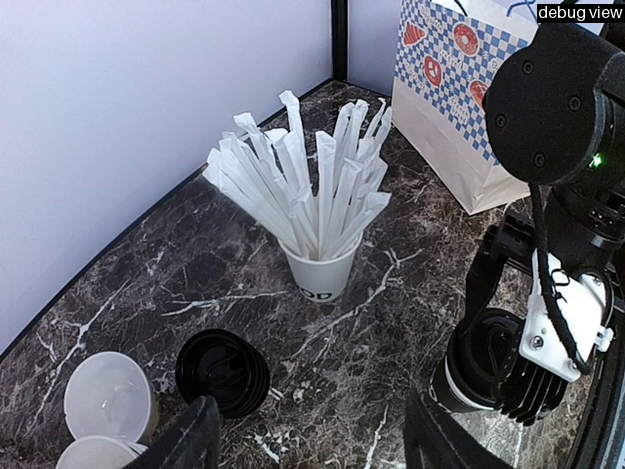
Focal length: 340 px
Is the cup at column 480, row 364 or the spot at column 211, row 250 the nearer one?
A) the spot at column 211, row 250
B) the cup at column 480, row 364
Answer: B
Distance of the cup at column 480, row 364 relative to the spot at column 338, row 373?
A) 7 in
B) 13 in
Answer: A
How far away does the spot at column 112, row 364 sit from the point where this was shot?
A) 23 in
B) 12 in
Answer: B
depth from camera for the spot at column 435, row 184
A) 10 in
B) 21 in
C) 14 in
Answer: B
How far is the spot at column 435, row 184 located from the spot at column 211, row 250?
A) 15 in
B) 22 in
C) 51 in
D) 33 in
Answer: A
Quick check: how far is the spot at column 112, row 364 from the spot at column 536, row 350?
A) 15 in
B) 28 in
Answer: A
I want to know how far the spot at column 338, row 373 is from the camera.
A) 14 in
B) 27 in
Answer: A
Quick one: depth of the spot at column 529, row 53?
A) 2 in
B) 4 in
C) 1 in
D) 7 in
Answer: B
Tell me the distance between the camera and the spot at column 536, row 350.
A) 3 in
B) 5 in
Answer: B
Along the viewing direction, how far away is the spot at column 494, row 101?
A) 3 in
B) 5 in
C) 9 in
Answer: B
